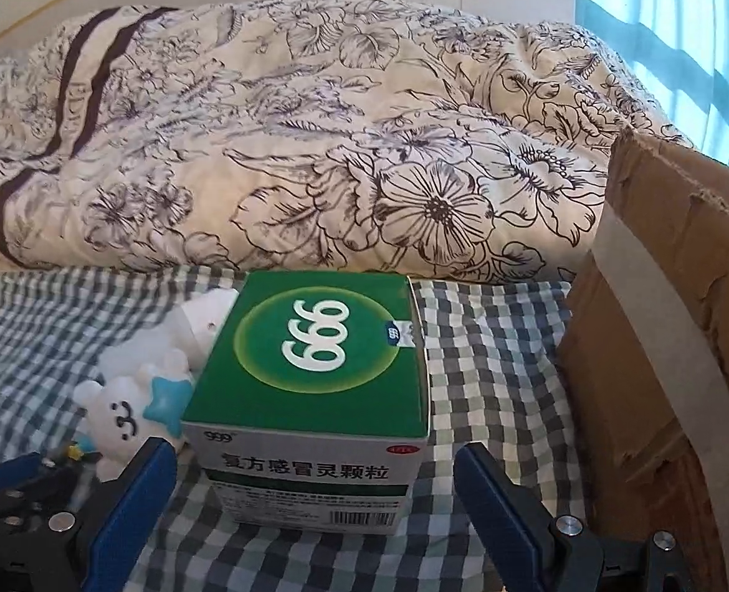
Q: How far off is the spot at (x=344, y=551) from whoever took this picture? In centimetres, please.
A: about 13.5 centimeters
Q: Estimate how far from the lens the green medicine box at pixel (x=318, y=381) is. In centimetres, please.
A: about 12.0 centimeters
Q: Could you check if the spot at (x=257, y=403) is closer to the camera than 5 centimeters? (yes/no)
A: no
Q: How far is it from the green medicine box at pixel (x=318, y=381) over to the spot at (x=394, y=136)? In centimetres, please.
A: about 26.9 centimeters
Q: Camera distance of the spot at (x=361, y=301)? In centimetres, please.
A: about 15.6 centimeters
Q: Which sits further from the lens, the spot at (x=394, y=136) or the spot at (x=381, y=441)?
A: the spot at (x=394, y=136)
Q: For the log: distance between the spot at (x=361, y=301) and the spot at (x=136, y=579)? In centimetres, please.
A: about 16.0 centimeters
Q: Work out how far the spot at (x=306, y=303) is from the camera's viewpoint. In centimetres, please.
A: about 15.4 centimeters
